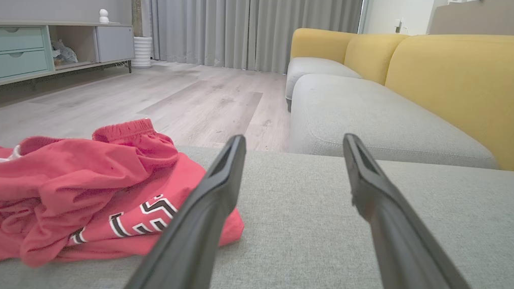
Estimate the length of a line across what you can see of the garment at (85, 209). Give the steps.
Real span ≈ 11.3 cm
Edges: (77, 139), (92, 259)
Span in the image = sqrt((92 - 77)^2 + (259 - 139)^2) = 121 px
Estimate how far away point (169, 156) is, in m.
0.309
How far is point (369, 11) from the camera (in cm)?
313.2
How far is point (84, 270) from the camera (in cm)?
20.6
